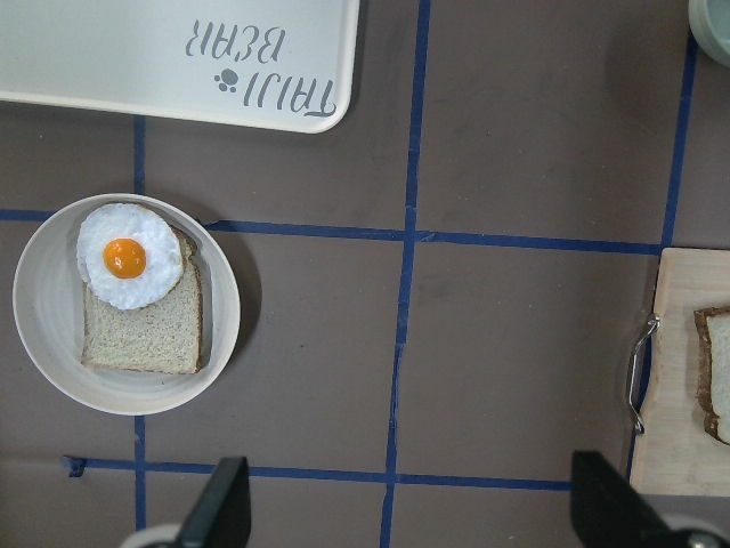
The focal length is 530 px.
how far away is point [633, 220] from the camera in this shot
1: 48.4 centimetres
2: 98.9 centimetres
1
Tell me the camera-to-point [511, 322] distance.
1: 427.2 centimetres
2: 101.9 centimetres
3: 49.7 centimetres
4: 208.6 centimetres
3
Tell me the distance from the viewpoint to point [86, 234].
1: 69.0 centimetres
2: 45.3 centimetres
2
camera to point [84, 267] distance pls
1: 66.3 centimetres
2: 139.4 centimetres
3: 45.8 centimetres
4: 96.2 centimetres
3
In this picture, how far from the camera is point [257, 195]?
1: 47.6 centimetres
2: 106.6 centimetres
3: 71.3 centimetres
1
